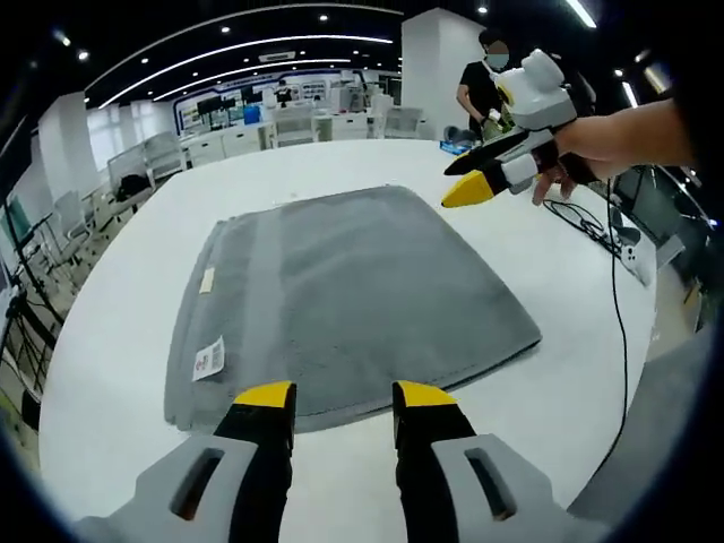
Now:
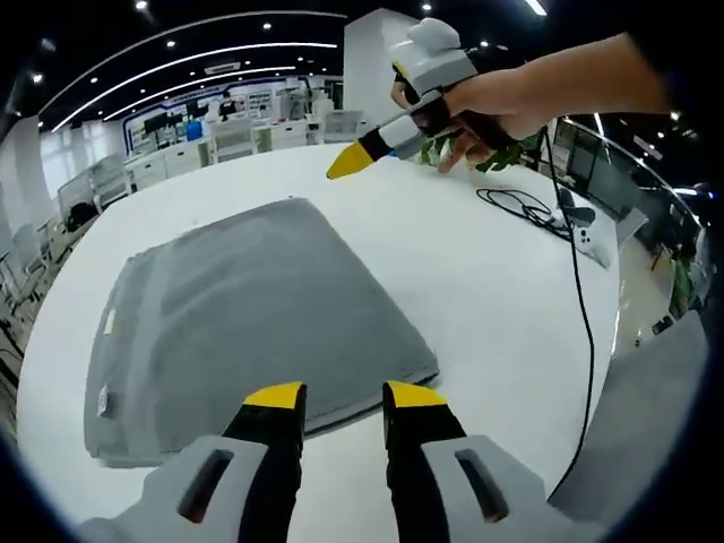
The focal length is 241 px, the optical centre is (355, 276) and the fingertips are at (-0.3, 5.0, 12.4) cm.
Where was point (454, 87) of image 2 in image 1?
[561, 129]
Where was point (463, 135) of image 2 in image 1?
[554, 167]
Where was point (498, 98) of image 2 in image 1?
[596, 146]
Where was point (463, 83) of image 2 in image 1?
[568, 125]
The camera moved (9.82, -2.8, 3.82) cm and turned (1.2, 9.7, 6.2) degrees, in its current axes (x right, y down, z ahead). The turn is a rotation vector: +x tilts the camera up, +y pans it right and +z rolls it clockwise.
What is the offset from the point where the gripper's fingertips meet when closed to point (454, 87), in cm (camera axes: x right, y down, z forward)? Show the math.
Same point in image 1: (561, 129)
Lens distortion: too large to triangulate
Estimated depth ≈ 14.9 cm
Right of the camera ≈ 8.7 cm
Down from the camera ≈ -16.7 cm
Offset = (right, down, depth) − fingertips = (8.7, -16.7, 14.9) − (-0.3, 5.0, 12.4) = (9.0, -21.7, 2.5) cm
Is that point where the fingertips would close? no
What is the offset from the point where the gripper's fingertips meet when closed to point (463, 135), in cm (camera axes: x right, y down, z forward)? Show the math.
Same point in image 1: (554, 167)
Lens distortion: too large to triangulate
Estimated depth ≈ 20.9 cm
Right of the camera ≈ 11.7 cm
Down from the camera ≈ -15.4 cm
Offset = (right, down, depth) − fingertips = (11.7, -15.4, 20.9) − (-0.3, 5.0, 12.4) = (12.0, -20.4, 8.5) cm
Is that point where the fingertips would close? no
